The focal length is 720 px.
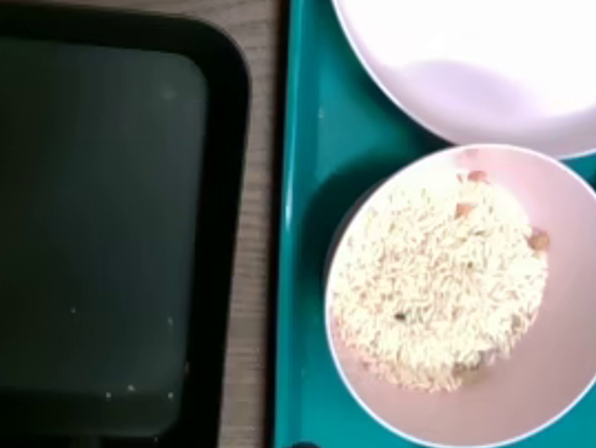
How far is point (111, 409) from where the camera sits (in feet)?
1.000

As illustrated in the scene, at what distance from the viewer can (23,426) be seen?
29.7 cm

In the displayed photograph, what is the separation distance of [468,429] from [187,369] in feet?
0.389

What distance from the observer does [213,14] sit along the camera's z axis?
293 millimetres

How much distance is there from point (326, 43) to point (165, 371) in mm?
155

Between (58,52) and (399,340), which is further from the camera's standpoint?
(399,340)

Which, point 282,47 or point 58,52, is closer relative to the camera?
point 58,52

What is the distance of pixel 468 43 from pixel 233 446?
0.666ft

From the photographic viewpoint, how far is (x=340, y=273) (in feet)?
0.999

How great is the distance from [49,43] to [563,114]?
0.219 meters

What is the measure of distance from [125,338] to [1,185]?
0.083 meters

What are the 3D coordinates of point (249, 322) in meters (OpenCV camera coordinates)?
(-0.022, 0.043, 0.317)

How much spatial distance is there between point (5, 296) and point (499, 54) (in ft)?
0.761

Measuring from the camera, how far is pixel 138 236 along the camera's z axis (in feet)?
0.972

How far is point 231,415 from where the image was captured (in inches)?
12.65

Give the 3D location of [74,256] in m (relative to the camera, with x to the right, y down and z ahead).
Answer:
(-0.093, 0.013, 0.291)

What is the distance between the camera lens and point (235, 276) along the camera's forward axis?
12.33 inches

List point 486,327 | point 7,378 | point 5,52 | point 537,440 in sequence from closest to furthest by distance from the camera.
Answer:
point 5,52 → point 7,378 → point 486,327 → point 537,440

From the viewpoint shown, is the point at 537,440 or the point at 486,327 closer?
the point at 486,327

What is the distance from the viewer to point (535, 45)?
322 millimetres

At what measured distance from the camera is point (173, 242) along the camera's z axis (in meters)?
0.300

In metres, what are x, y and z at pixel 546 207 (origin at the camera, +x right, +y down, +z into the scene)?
(0.100, -0.007, 0.312)

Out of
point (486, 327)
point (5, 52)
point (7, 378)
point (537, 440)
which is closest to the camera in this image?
point (5, 52)
